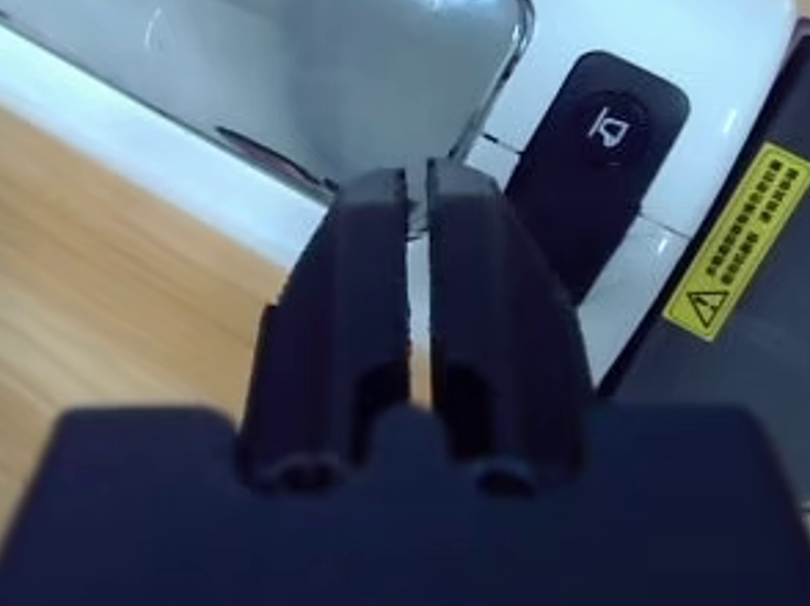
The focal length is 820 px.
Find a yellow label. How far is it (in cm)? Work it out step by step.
Position in the image: (748, 230)
Edge pixels: (687, 329), (792, 154)
Size in pixels = √((792 − 687)² + (329 − 154)²) = 204 px
Real size ≈ 4.5 cm
Distance from the camera = focal length × real size ÷ size in pixels = 820 × 4.5 ÷ 204 = 18.1 cm
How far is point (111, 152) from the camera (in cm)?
17.7
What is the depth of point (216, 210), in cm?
17.1
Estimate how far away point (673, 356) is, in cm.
18.8
